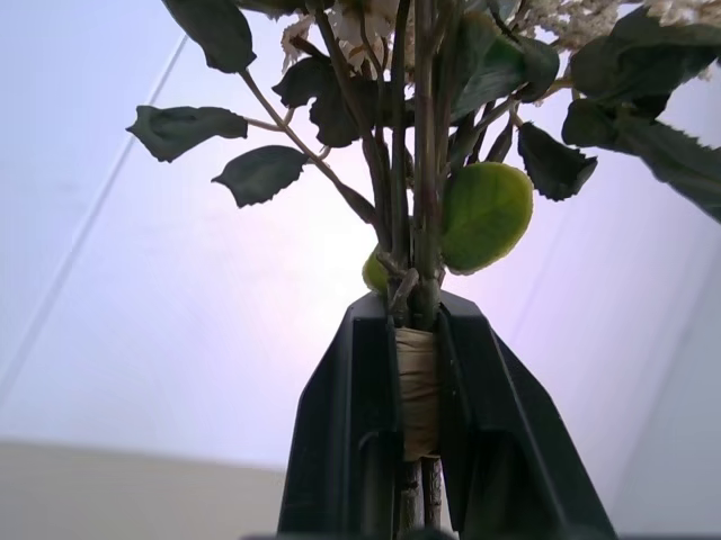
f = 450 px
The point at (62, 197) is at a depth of 43.1 centimetres.
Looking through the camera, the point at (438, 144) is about 9.3 centimetres away.
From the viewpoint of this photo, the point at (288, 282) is 59.4 centimetres away.
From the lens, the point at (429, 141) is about 9.1 centimetres away.
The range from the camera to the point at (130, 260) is 48.0 centimetres.
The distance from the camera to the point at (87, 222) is 44.9 centimetres.
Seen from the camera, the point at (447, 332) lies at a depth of 8.0 centimetres.
